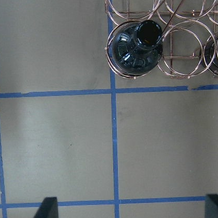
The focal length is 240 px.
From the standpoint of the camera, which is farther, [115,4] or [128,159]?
[128,159]

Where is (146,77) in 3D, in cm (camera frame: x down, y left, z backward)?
(-6.5, -7.7, -49.3)

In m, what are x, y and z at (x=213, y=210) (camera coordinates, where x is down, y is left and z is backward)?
(0.056, -0.058, -0.132)

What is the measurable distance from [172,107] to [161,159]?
11.2cm

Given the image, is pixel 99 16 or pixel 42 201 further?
pixel 42 201

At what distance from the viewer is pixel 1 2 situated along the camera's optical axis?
483 mm

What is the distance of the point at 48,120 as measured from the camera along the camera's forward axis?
50.5 cm

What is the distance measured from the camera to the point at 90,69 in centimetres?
49.3

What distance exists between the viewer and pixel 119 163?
1.678 ft

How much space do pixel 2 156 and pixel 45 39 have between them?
26.2 cm

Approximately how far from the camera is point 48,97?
0.500 metres

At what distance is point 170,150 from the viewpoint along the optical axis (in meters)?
0.507

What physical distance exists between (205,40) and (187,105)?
0.447ft

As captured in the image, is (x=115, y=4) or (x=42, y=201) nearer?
(x=115, y=4)

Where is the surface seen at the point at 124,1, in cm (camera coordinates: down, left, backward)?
(-21.2, -3.2, -47.8)

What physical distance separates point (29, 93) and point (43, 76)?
0.046m

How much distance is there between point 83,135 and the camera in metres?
0.507

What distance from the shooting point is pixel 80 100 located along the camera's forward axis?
1.640 feet

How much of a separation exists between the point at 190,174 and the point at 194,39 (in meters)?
0.280

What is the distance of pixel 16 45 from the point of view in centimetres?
49.1

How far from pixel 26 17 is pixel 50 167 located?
0.311 meters
